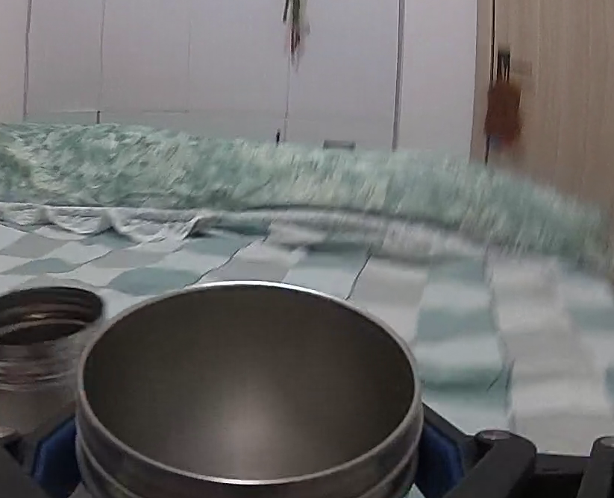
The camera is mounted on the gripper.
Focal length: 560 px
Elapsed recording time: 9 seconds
What's the depth of the point at column 248, row 406 in this frame? Reply in plain English.

The point at column 248, row 406 sits about 14.2 cm away.

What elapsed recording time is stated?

The stated elapsed recording time is 9 seconds.

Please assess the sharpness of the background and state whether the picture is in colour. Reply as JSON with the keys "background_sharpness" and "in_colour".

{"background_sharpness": "blurry", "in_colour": true}

how much farther is point column 362, row 431 compared to point column 494, row 481
Reply in plain English.

The gap is 5.5 cm.

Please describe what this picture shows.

A gripper with blue pads holds an open metal container beside a smaller metal vessel, in front of a surface covered in green and white checked fabric, with pale panels in the background.

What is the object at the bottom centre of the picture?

An open metal container

Hey, which is nearer the camera, point column 228, row 301 or point column 451, row 348? Reply in plain English.

Pretty sure it's point column 228, row 301.

